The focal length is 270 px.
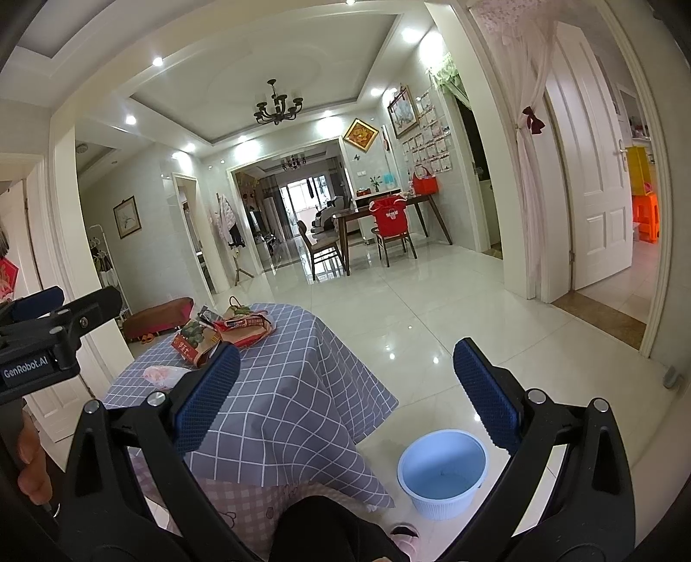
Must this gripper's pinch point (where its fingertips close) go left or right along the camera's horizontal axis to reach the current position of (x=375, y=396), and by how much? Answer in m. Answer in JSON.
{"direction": "right", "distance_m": 0.068}

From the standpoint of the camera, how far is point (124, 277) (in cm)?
277.6

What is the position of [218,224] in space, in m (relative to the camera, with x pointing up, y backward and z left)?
(0.711, -4.211, 2.232)

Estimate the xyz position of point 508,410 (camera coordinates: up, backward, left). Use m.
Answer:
(-0.048, -0.066, -0.053)

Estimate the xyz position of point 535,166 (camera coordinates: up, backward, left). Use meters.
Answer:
(0.584, -1.204, -1.110)

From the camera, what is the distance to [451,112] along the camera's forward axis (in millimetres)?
2341

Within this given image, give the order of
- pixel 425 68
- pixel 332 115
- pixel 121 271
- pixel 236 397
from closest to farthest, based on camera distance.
pixel 236 397 → pixel 425 68 → pixel 121 271 → pixel 332 115

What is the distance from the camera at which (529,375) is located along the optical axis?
948 mm

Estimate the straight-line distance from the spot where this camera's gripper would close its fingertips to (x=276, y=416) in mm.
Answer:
256

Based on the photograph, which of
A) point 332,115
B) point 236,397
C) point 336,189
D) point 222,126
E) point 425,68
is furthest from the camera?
point 336,189

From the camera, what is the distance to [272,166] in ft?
16.042

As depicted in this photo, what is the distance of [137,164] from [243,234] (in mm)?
2301

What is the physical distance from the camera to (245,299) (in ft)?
11.252

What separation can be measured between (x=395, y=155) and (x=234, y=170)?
2923 millimetres

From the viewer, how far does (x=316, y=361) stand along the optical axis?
1.314 ft

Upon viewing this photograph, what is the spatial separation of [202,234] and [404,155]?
3.509 m

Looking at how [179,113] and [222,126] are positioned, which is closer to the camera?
[179,113]

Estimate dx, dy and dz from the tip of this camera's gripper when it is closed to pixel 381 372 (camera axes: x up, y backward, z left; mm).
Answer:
(-549, -1236, -188)

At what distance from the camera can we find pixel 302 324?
0.520m

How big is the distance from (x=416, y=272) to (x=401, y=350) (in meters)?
1.380

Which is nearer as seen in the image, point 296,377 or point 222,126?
point 296,377

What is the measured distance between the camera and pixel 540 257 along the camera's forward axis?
1.388 metres

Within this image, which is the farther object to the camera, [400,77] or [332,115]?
[332,115]

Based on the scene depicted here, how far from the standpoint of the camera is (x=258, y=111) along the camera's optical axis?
9.217 ft

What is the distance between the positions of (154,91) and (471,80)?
288.4cm

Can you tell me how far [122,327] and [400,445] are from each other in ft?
12.371

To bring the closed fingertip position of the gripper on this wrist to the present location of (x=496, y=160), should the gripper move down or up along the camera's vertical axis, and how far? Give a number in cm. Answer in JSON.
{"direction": "up", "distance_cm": 73.6}
